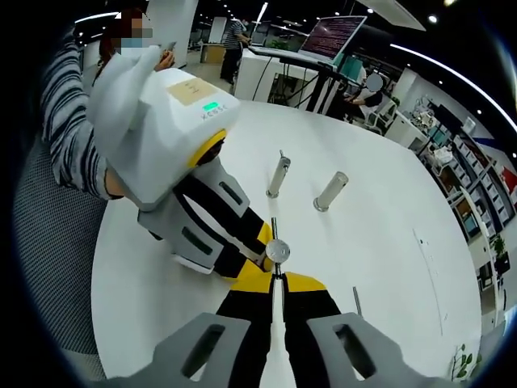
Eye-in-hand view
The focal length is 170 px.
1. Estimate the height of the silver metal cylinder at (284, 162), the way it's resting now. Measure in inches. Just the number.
2.5
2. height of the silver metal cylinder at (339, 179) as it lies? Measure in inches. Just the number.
2.5
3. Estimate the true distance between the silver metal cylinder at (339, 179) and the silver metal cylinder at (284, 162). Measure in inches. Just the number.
2.9
